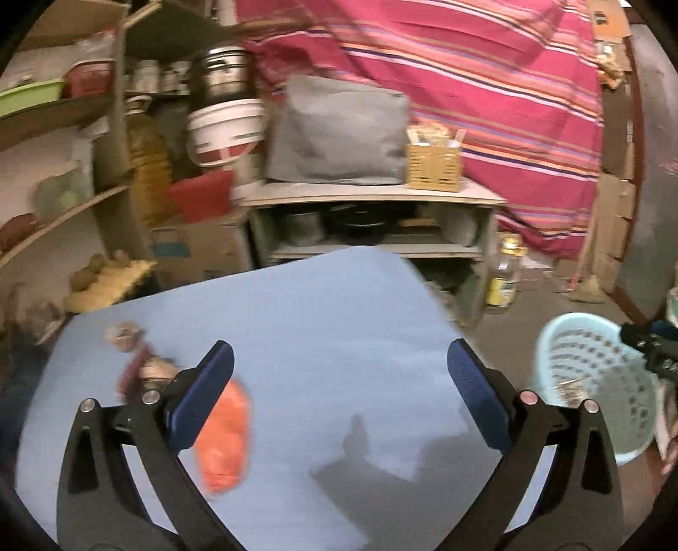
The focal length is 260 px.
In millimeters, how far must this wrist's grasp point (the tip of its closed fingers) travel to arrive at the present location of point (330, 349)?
187

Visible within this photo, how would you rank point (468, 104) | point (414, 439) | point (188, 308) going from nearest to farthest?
point (414, 439) < point (188, 308) < point (468, 104)

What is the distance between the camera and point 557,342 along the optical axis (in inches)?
11.07

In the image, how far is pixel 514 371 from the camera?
749 mm

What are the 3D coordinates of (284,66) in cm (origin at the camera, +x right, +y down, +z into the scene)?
(-22.9, -86.3, 84.6)

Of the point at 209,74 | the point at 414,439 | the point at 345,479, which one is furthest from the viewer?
the point at 209,74

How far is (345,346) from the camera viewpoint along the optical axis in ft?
1.015

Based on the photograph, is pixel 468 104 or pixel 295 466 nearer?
pixel 295 466

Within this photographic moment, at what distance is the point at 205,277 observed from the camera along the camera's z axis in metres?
0.724

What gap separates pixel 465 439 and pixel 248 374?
24.2 cm

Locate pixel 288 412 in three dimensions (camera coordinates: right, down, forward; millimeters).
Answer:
(-51, 143, 233)

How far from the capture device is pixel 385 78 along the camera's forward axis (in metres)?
0.818

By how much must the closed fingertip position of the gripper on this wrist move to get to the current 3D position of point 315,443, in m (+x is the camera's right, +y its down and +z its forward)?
(-0.022, 0.124, 0.071)

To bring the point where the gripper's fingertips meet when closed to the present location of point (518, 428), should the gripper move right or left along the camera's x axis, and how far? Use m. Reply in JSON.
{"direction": "right", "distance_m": 0.053}

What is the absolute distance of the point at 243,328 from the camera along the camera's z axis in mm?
344

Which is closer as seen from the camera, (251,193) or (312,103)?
(312,103)

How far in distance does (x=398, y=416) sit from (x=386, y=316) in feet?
0.492

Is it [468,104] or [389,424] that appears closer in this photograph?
[389,424]

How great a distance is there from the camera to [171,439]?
0.169 feet

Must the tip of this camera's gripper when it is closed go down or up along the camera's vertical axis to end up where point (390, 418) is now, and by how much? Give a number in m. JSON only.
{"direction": "down", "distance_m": 0.108}

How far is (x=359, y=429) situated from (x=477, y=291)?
787 millimetres

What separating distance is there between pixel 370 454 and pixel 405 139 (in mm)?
772

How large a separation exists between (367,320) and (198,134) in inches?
35.76

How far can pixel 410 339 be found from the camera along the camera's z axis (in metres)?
0.307

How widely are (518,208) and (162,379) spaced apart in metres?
1.380

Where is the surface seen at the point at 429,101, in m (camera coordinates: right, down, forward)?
(0.356, -0.661, 0.827)

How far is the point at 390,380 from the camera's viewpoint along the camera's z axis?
25.9cm
